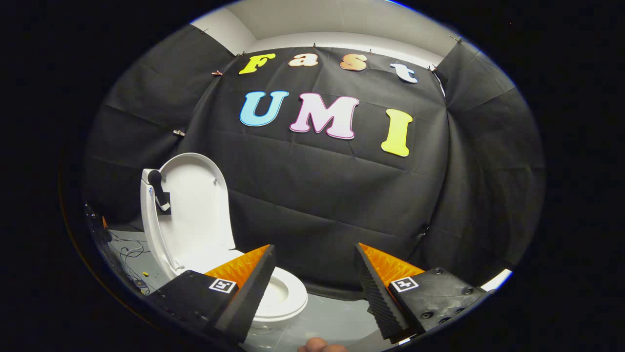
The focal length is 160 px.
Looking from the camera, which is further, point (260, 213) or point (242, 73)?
point (242, 73)

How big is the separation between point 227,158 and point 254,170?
0.822 ft

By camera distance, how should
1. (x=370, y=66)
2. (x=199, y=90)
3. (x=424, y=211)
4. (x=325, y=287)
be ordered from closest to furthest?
(x=424, y=211) < (x=325, y=287) < (x=370, y=66) < (x=199, y=90)

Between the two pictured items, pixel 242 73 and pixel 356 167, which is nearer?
pixel 356 167

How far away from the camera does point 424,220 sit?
0.633 m

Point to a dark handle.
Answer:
[157, 188]

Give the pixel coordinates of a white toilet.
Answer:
(281, 298)

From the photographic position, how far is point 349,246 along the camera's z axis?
0.730 metres

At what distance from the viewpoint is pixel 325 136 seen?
811mm

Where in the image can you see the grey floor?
(332,318)

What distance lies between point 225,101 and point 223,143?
46.6 cm

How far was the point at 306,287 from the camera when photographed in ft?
2.358

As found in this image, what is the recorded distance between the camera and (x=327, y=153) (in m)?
0.798

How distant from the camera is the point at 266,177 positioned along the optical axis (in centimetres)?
84.5

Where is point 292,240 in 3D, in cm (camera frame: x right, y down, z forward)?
(-12.8, 35.1, 78.4)

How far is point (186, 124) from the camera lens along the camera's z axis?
95.5 cm

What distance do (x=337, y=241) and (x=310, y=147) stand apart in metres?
0.567

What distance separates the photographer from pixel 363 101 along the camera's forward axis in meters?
0.801

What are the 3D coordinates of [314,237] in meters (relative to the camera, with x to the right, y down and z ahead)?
(-0.010, 0.318, 0.766)

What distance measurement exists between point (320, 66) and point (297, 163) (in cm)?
88.7
